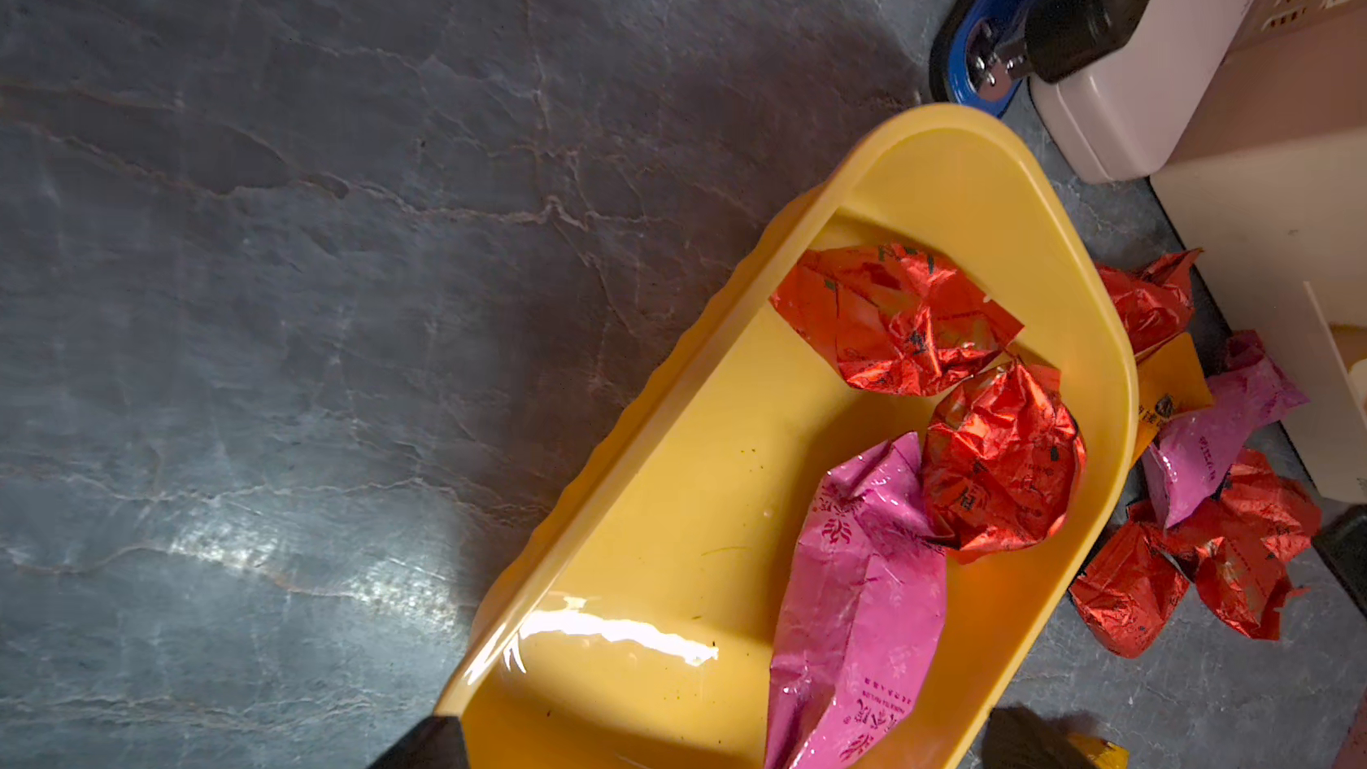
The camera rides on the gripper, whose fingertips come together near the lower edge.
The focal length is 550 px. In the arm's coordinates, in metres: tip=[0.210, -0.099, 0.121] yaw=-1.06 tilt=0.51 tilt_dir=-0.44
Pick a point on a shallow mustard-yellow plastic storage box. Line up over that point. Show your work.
Shallow mustard-yellow plastic storage box: pixel (604, 693)
Where the gripper would land: (599, 526)
Offset right in the image ≈ -0.001 m
Offset up in the image ≈ -0.061 m
Image right, in the arm's axes = (cos(yaw), sin(yaw)) = (cos(-1.06), sin(-1.06)) = (0.489, -0.872)
Image up, in the arm's axes = (-sin(yaw), cos(yaw)) = (0.872, 0.489)
Move = offset right * image right + offset up * image up = -0.001 * (0.489, -0.872) + (-0.061) * (0.872, 0.489) = (-0.054, -0.029) m
Goal = tip + move = (0.210, -0.099) + (-0.054, -0.029) = (0.156, -0.128) m
Length of the move = sqrt((-0.054)^2 + (-0.029)^2) = 0.061 m
Lined up to begin with (within 0.02 m)? 0.061 >= 0.02, so no
